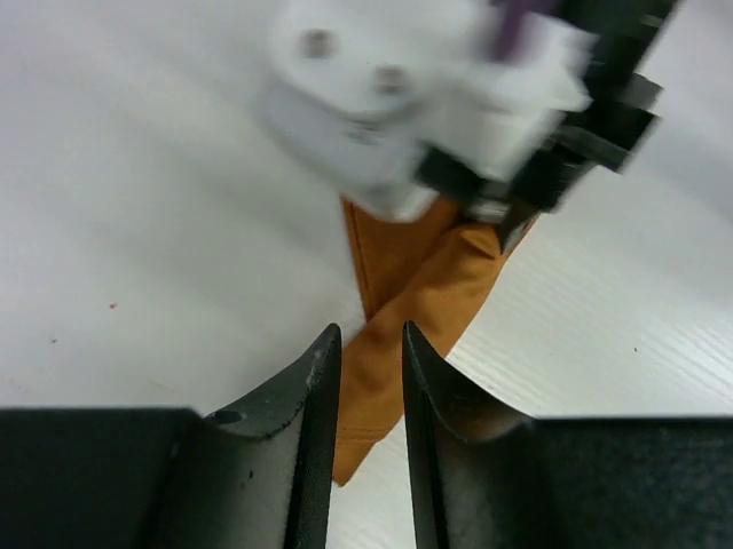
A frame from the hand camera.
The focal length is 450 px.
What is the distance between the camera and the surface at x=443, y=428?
69 mm
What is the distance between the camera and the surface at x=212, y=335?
221 mm
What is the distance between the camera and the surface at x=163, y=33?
247 mm
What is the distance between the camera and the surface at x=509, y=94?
76 mm
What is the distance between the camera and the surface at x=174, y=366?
215 mm
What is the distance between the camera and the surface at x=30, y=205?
215 mm
